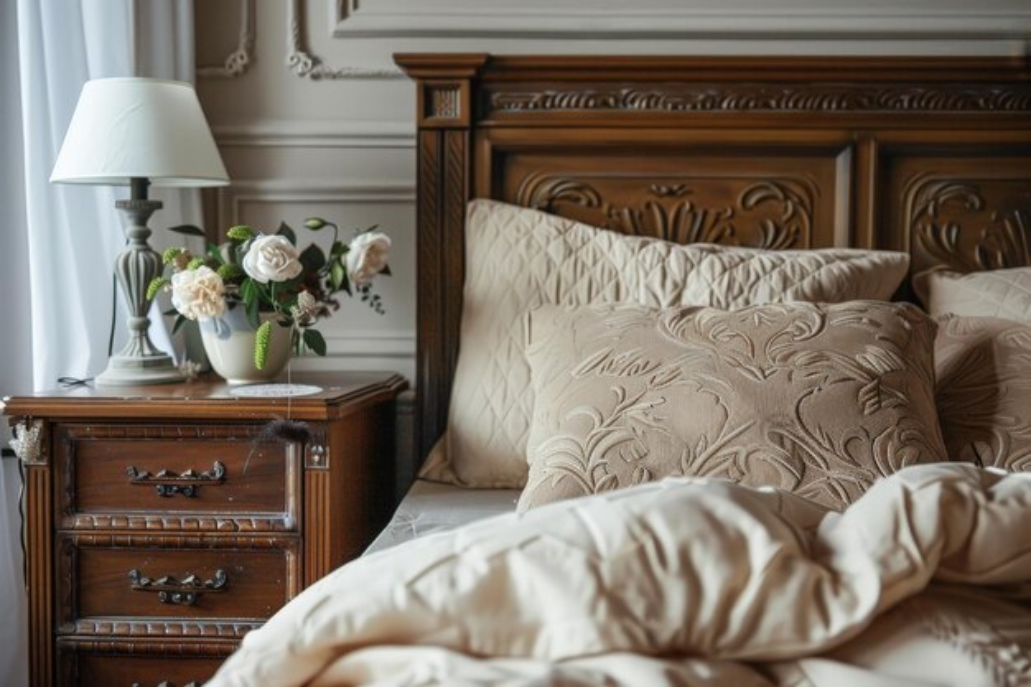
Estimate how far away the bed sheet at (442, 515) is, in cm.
194.0
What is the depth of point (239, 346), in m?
2.135
